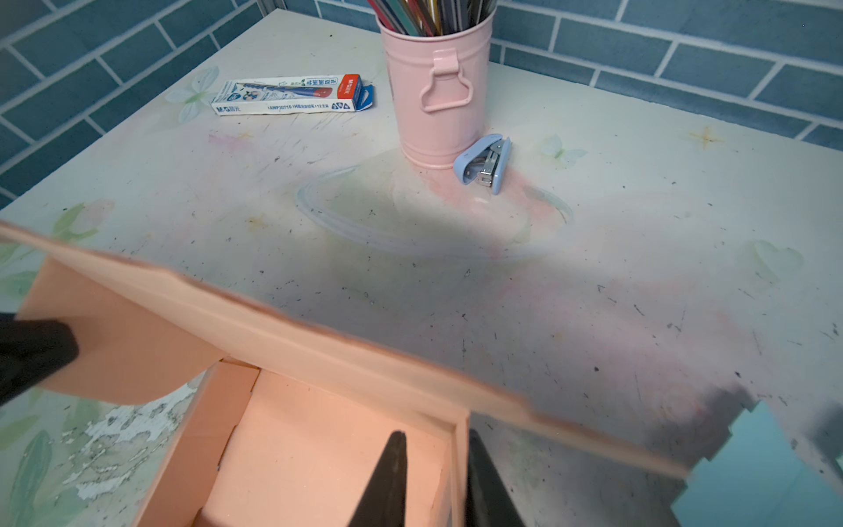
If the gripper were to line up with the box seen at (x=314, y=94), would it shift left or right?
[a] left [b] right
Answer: a
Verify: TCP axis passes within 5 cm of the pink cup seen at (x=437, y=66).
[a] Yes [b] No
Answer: b
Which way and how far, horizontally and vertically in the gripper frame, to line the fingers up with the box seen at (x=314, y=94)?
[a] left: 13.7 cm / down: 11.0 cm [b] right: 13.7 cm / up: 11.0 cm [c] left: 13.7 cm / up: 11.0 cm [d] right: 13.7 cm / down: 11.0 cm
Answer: c
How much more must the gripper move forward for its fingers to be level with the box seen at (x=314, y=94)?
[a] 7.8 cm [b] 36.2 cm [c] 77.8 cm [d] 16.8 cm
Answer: b
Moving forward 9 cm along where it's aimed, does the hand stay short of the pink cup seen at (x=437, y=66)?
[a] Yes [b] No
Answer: a
